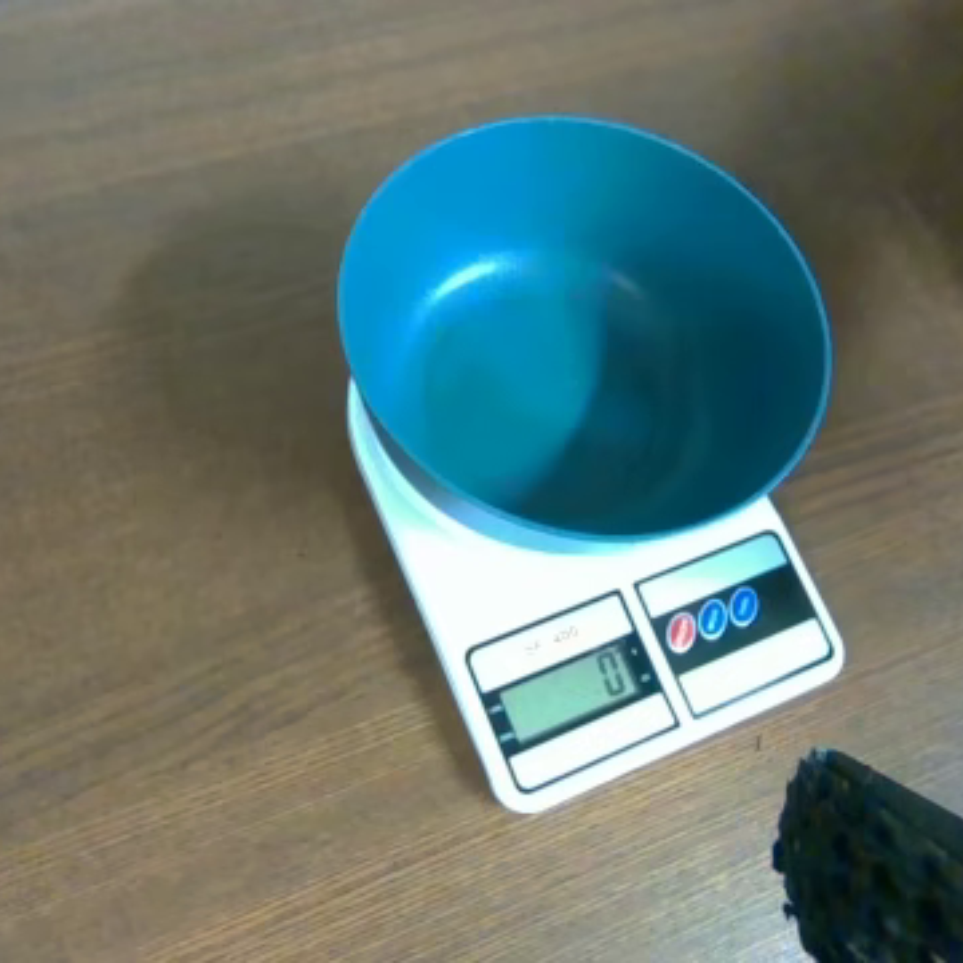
(1) Looking down from my wrist, is the display located at (581, 686) off to my left? Answer in JSON.
Solution: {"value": false}
(2) Along the approach axis only, how far from the fingertips to the display located at (581, 686)? (Unit: millimeters) A rough figure will do. Answer in JSON.
Solution: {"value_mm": 189}
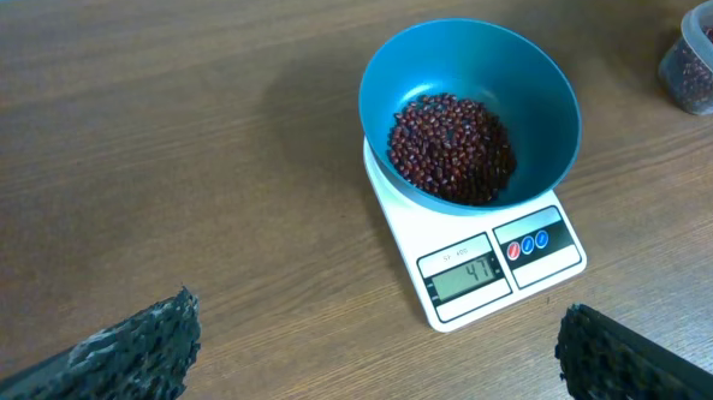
(3) Looking down from my wrist, is the bowl located at (461, 57) off to my left? Answer in JSON.
Solution: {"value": false}
(4) Along the approach axis only, how far from the fingertips to the display located at (471, 274)? (Unit: millimeters) A rough figure will do. Answer in JSON.
Solution: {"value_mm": 189}
